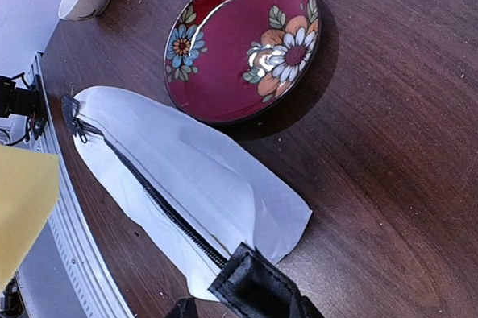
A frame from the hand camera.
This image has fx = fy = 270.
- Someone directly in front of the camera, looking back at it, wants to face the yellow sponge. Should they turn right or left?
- right
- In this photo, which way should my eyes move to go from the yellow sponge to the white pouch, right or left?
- right
